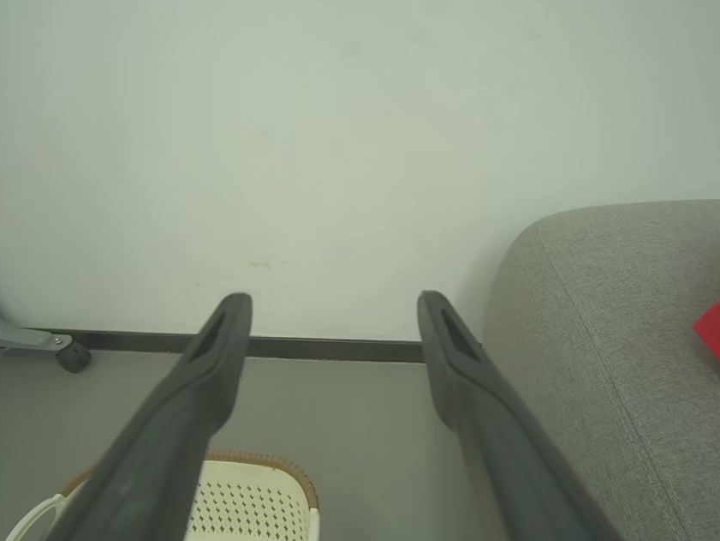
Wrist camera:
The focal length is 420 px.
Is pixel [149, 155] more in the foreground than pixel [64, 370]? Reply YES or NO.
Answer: YES
